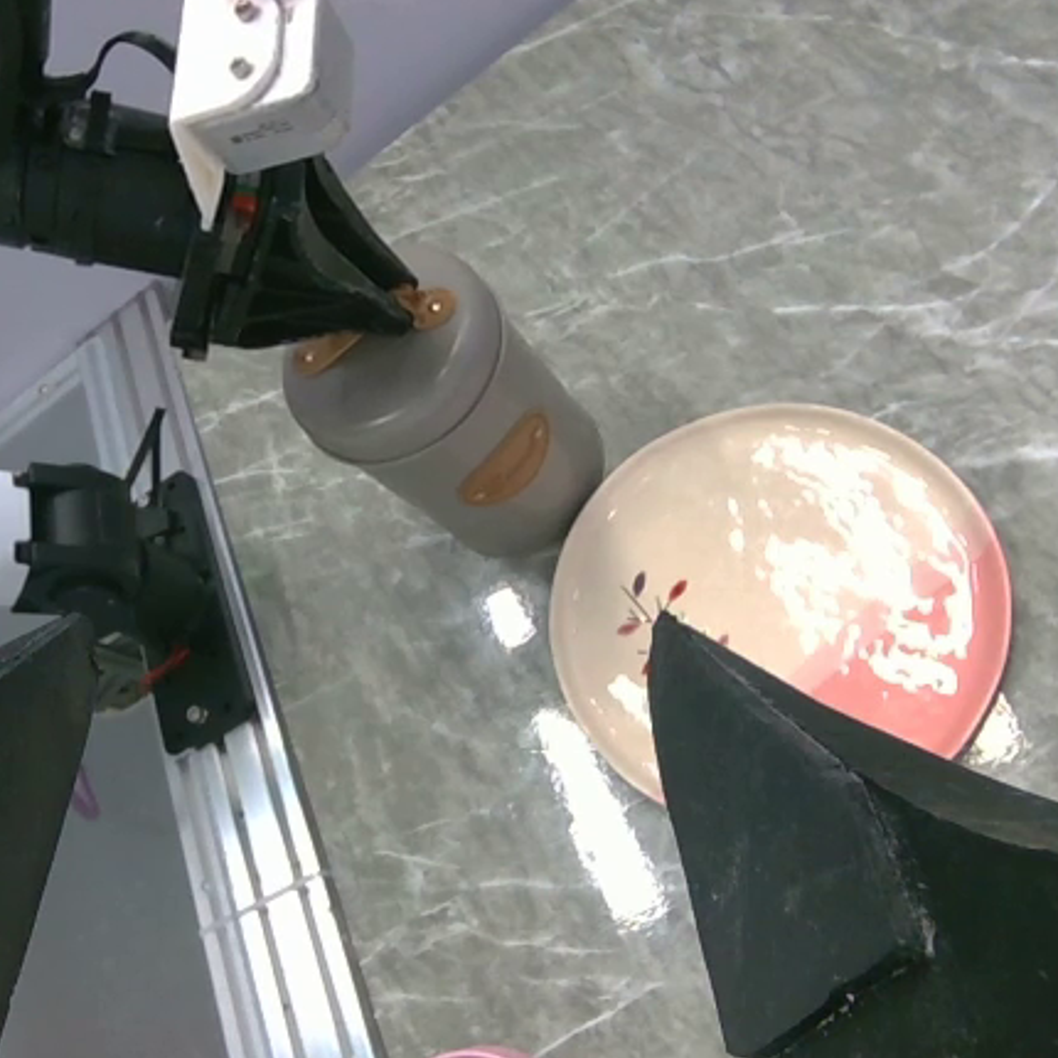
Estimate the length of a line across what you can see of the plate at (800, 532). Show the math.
Physical size ≈ 20.9 cm
Edge pixels: (551, 625), (1004, 560)
Size in pixels = √((1004 - 551)² + (625 - 560)²) = 458 px
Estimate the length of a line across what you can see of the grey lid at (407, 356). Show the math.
Physical size ≈ 10.2 cm
Edge pixels: (317, 441), (484, 285)
Size in pixels = √((484 - 317)² + (441 - 285)²) = 229 px
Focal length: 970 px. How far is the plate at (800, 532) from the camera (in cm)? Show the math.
Depth = focal length × physical size / size in pixels = 970 × 20.9 / 458 = 44.3 cm
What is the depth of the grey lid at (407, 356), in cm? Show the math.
Depth = focal length × physical size / size in pixels = 970 × 10.2 / 229 = 43.2 cm
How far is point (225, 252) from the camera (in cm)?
34.0
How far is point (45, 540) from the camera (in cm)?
53.5
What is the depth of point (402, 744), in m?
0.548
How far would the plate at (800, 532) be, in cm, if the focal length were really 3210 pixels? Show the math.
Depth = focal length × physical size / size in pixels = 3210 × 20.9 / 458 = 146.5 cm
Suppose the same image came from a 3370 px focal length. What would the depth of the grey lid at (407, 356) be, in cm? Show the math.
Depth = focal length × physical size / size in pixels = 3370 × 10.2 / 229 = 150.1 cm
